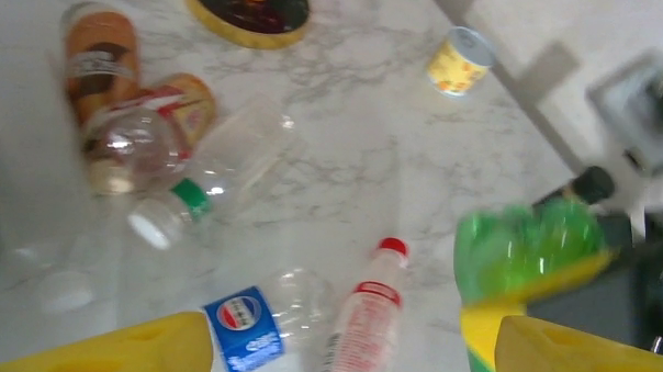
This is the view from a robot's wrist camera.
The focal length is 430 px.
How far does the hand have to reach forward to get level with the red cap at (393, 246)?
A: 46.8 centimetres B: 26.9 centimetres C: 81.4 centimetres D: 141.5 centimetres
B
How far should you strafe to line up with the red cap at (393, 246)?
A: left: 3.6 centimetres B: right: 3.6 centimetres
B
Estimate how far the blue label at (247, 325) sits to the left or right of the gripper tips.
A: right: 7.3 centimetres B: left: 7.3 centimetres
B
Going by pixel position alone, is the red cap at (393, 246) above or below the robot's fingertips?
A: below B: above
B
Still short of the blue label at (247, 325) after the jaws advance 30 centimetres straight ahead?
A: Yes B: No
B
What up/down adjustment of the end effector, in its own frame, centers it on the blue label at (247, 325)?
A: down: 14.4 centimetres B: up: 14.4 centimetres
A
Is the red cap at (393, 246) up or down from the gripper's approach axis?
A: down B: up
A
